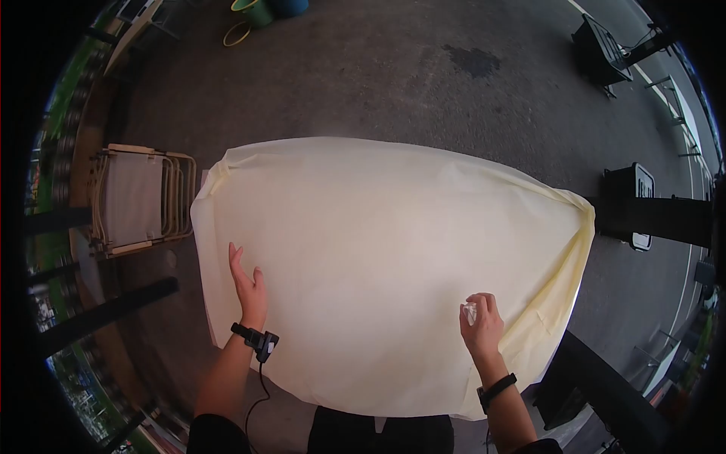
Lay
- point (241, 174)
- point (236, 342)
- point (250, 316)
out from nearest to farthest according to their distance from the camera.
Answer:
point (236, 342) < point (250, 316) < point (241, 174)

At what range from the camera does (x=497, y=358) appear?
1.181ft

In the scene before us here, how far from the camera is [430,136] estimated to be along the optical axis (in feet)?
3.357

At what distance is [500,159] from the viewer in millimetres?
1012

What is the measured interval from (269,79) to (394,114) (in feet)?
2.578

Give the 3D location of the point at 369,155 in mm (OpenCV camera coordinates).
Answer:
(-15, -152, 440)

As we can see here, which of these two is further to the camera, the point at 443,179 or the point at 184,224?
the point at 184,224

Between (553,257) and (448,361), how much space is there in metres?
0.393

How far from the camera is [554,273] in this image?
0.503 metres

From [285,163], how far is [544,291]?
29.24 inches

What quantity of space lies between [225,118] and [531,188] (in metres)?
1.545

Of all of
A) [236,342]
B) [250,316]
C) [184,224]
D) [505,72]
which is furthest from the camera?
[184,224]

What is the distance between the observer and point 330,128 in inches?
41.09

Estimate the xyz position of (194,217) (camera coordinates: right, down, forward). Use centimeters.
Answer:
(-54.9, -4.4, 53.5)

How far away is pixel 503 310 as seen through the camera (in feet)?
1.695

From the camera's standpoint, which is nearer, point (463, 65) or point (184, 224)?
point (463, 65)

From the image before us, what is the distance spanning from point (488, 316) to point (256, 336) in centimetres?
43.8

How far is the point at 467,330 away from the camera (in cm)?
40.7

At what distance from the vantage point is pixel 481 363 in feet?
1.180

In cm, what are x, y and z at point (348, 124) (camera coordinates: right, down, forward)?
(-14.1, -52.3, 103.8)

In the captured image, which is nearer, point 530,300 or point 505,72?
point 530,300

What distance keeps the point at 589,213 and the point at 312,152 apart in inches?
29.24

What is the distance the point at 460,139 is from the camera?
1.020 m
